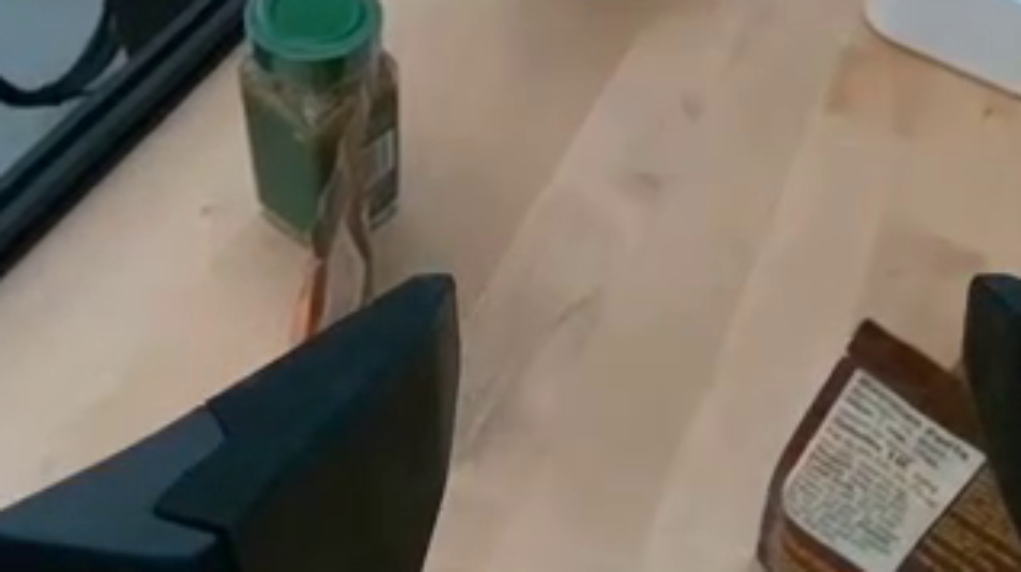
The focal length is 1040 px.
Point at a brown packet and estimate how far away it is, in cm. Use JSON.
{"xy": [894, 547], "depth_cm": 29.7}
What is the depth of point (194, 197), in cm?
41.6
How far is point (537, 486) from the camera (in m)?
0.36
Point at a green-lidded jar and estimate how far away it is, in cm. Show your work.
Position in the image: (316, 69)
Endpoints: (245, 107), (396, 107)
Span in pixels = 396 − 245 = 151 px
True span ≈ 5.2 cm
Distance from the camera = focal length × true span / span in pixels = 1040 × 5.2 / 151 = 35.8 cm
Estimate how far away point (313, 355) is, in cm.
8.4
